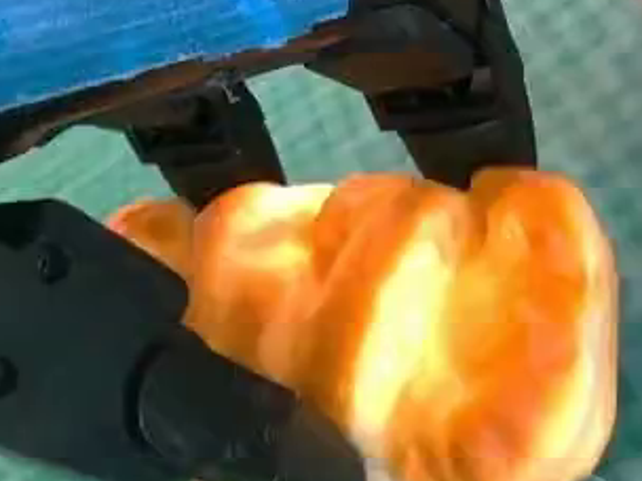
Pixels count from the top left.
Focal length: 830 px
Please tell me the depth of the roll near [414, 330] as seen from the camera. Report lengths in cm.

12.9 centimeters

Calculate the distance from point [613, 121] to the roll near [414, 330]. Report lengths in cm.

8.6 centimeters

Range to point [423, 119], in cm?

13.1 centimeters

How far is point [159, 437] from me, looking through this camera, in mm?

89 millimeters

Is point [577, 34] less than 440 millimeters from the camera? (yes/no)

yes

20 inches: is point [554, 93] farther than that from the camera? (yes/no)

no

